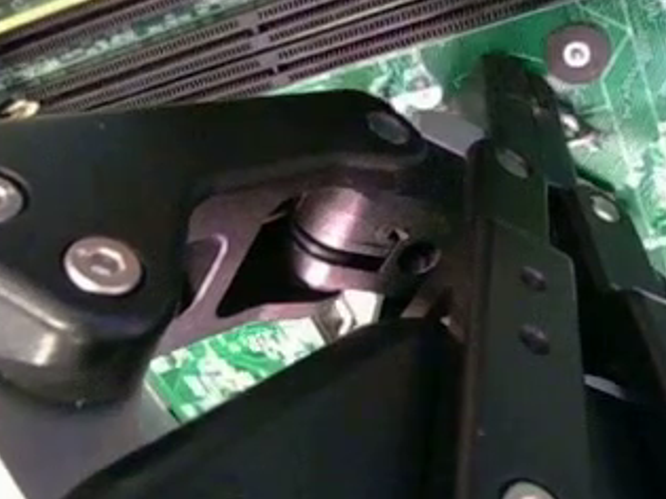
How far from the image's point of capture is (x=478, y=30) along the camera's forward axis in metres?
0.148

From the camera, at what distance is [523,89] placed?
141 millimetres

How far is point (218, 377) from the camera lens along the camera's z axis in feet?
0.719

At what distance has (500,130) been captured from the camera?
0.125 metres

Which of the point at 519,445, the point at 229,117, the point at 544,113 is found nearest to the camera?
the point at 519,445

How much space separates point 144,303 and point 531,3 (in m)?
0.093

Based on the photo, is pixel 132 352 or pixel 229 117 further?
pixel 229 117

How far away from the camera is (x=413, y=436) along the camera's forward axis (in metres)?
0.076

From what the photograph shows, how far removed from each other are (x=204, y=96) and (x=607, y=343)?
0.098 m

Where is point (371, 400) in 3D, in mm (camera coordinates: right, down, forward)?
(4, 14, 78)

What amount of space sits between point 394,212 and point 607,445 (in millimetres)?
42

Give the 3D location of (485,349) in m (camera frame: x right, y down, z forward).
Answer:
(0.014, 0.009, 0.079)

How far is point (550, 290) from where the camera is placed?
91mm

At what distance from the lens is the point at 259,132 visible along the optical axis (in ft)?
0.329

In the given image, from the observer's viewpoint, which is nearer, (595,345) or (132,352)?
(132,352)

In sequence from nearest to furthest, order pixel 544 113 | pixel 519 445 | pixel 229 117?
pixel 519 445
pixel 229 117
pixel 544 113

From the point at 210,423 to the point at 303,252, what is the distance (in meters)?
0.045

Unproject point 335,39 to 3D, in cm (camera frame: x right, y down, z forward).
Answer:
(0.0, -3.8, 15.1)

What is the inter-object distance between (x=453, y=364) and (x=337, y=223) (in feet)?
0.114

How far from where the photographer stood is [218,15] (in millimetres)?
155

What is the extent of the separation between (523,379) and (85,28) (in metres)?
0.118

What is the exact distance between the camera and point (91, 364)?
7.3 centimetres

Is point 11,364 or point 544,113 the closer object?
point 11,364
